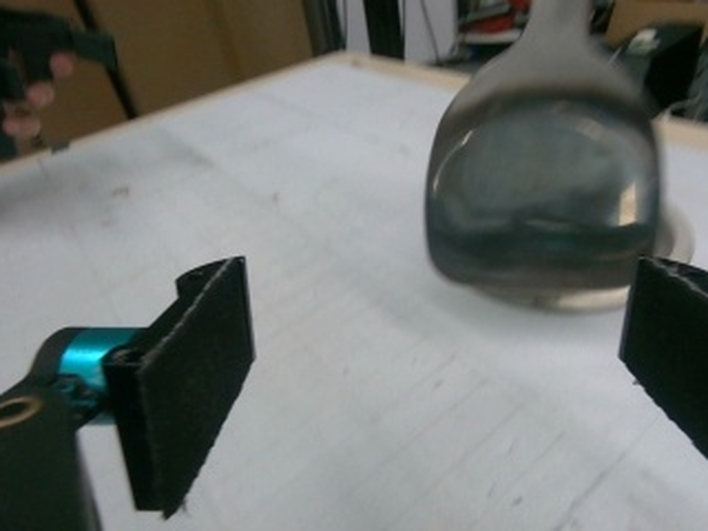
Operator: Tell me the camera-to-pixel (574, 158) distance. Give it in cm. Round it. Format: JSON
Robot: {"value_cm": 19}
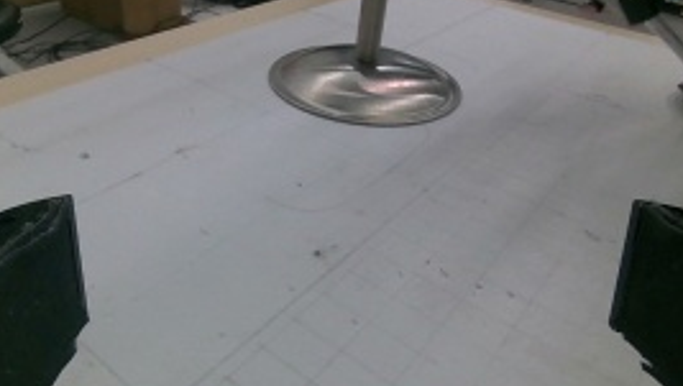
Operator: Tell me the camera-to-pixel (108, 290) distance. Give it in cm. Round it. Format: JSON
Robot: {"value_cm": 23}
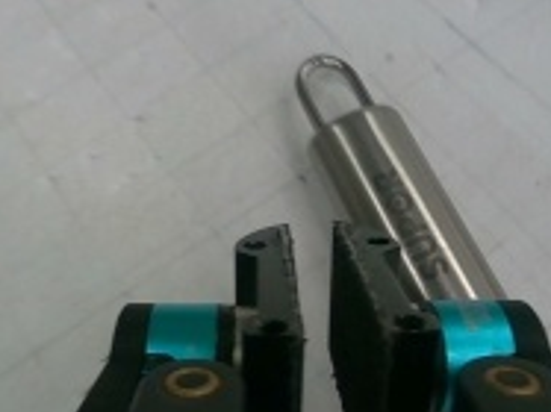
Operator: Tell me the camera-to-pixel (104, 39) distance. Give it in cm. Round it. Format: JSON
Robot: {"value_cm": 17}
